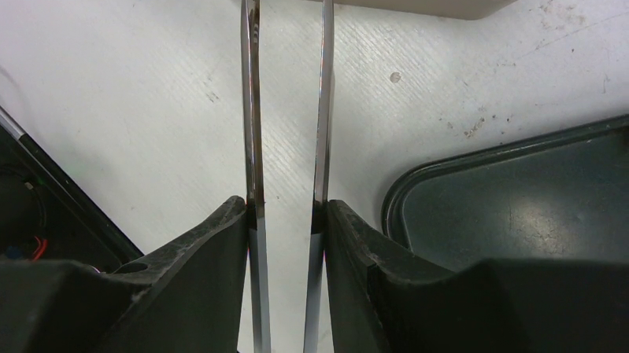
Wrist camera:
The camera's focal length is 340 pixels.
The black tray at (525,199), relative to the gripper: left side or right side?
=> Right.
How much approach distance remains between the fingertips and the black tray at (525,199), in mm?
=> 45mm.
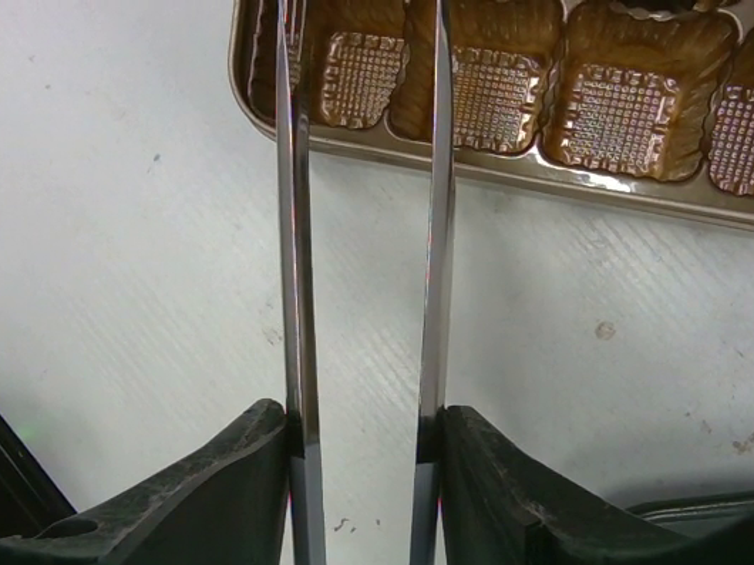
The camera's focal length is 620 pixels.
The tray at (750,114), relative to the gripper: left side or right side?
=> Right.
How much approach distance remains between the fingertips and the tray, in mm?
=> 90mm.
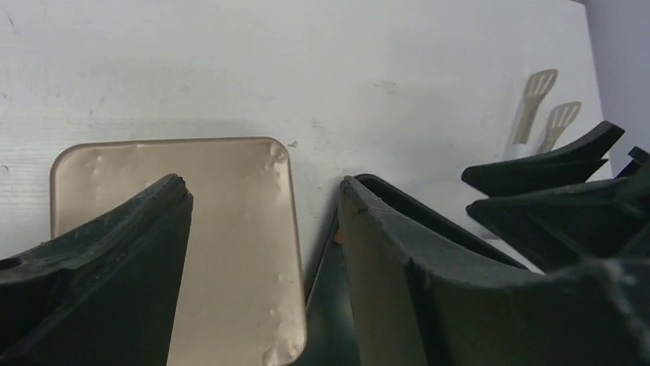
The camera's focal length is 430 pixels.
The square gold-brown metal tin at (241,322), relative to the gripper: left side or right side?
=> Left.
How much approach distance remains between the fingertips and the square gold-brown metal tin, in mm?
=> 13mm.
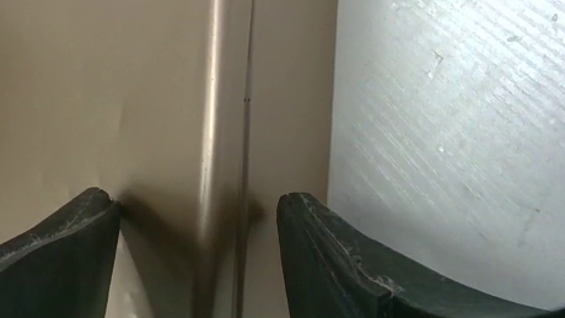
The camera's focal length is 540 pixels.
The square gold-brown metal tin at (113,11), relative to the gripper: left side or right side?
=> Left.
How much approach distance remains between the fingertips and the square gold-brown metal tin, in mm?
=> 43mm.
